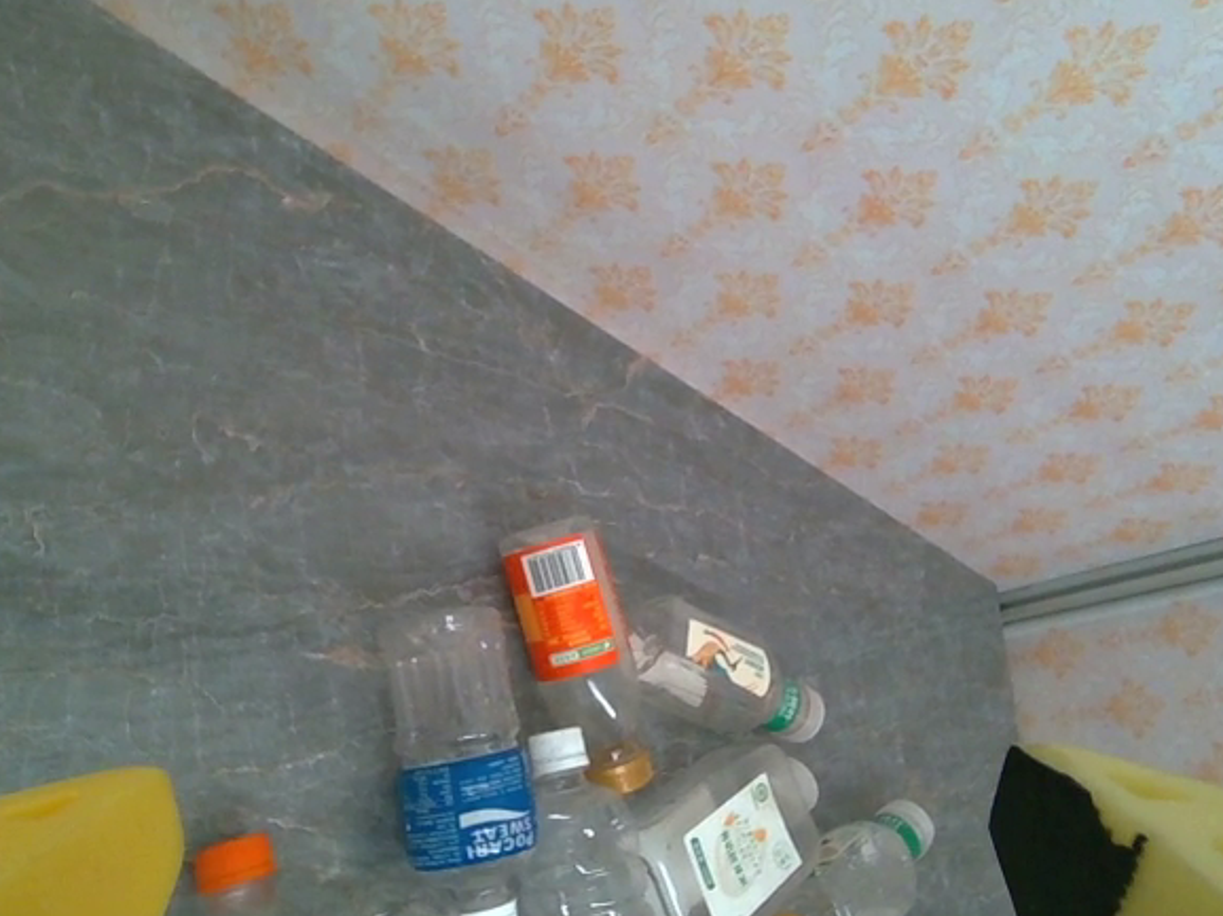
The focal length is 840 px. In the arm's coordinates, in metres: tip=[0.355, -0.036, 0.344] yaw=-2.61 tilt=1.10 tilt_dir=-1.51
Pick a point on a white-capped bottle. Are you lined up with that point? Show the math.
White-capped bottle: pixel (705, 673)
Going straight down, the gripper lands at: (31, 869)
Error right in the image: about 0.326 m
Error up in the image: about 0.114 m
Image right, in the arm's axes = (cos(yaw), sin(yaw)) = (cos(-2.61), sin(-2.61)) = (-0.862, -0.507)
Image up, in the arm's axes = (-sin(yaw), cos(yaw)) = (0.507, -0.862)
Move = error right * image right + error up * image up = 0.326 * (-0.862, -0.507) + 0.114 * (0.507, -0.862) = (-0.223, -0.264) m
New position = tip + move = (0.355, -0.036) + (-0.223, -0.264) = (0.132, -0.300) m
Length of the move = sqrt((-0.223)^2 + (-0.264)^2) = 0.346 m
Lined up (within 0.02 m)? 0.346 >= 0.02, so no
